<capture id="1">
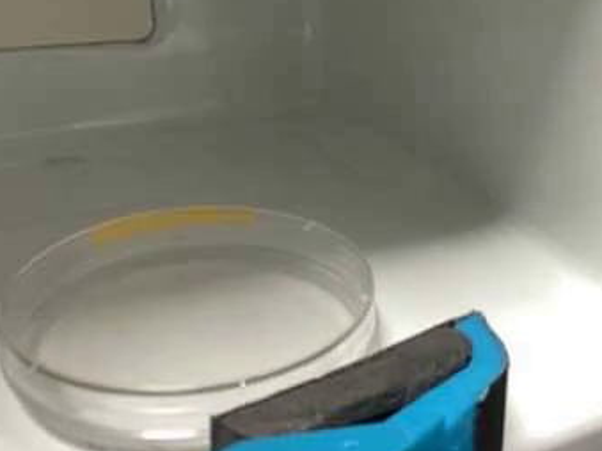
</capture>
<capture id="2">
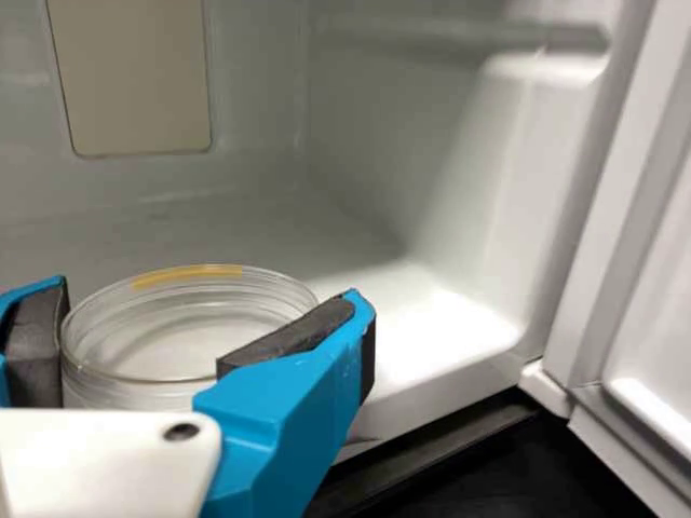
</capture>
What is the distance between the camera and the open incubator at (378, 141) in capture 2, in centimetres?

34.6

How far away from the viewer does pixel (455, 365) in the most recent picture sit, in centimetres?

24.2

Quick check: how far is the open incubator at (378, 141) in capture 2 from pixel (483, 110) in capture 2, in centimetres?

10.3

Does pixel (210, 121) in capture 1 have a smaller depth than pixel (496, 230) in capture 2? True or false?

false

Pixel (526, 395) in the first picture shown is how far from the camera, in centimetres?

20.1

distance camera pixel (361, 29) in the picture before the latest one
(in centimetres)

37.1

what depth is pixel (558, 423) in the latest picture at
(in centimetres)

28.7

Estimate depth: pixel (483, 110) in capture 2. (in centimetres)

25.5

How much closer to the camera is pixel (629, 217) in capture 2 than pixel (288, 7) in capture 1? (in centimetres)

20.0

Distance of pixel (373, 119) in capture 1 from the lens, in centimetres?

37.7

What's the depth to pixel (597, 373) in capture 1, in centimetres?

20.9

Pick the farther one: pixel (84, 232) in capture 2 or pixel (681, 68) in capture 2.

pixel (84, 232) in capture 2

